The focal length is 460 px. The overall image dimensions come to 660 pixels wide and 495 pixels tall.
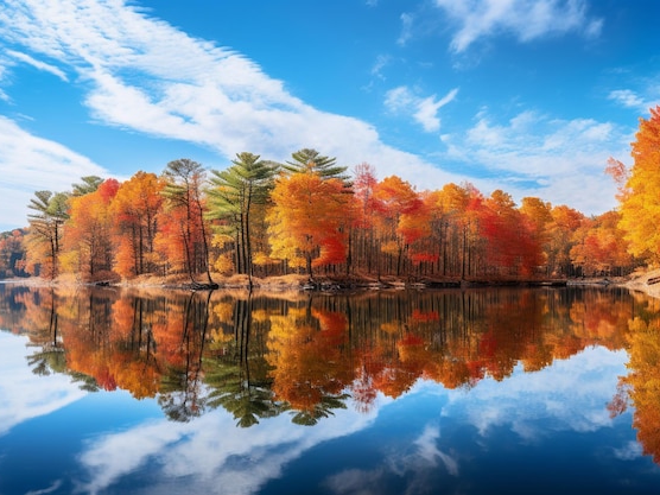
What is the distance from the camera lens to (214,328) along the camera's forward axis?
1753 cm

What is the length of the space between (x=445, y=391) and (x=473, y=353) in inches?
145

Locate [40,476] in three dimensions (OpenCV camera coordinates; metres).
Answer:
(-3.42, 2.71, 5.41)

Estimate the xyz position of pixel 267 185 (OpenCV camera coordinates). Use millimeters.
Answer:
(-7017, -6936, 51913)

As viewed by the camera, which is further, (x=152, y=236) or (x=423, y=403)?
(x=152, y=236)

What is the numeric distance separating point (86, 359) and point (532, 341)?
12887 millimetres

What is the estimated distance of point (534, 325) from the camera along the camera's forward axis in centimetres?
1835

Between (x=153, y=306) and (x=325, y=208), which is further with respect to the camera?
(x=325, y=208)

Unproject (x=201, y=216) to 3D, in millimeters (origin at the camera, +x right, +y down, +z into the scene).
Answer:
(-14875, -3562, 53136)

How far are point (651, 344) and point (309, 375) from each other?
10.5 metres

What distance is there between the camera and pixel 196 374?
33.2 ft

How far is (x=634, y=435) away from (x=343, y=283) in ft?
137

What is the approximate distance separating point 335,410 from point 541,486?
333 cm

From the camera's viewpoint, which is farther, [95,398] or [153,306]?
[153,306]

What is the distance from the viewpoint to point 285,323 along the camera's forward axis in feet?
61.2

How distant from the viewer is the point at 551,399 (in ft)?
28.0

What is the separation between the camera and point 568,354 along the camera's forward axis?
12661 millimetres

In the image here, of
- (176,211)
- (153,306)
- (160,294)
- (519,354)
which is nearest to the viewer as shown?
(519,354)

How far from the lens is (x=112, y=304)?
29.2 m

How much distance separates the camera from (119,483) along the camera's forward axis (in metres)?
5.25

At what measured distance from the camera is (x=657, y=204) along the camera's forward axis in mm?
35014

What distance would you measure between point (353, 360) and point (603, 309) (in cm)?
2143

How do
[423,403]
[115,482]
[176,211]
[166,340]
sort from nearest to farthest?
[115,482] < [423,403] < [166,340] < [176,211]
